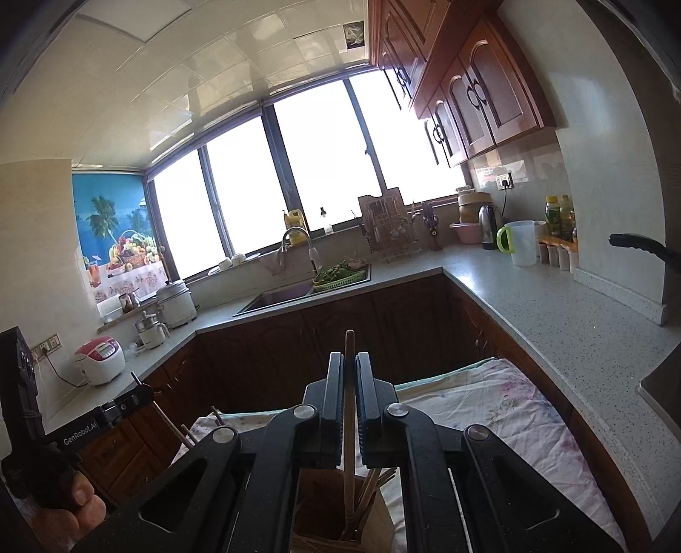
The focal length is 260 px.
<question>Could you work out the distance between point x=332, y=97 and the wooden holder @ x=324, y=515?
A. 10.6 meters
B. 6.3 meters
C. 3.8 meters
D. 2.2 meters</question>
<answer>D</answer>
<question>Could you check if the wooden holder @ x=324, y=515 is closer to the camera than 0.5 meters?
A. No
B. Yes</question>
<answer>B</answer>
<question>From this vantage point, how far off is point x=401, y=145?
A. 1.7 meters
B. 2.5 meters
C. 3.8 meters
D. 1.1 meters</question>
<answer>A</answer>
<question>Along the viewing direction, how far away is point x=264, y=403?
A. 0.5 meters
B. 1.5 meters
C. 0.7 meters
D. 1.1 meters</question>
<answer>B</answer>
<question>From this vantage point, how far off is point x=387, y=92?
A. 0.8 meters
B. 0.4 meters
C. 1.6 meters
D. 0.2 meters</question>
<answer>C</answer>
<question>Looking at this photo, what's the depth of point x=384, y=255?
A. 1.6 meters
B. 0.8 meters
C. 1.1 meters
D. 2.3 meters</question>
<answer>A</answer>
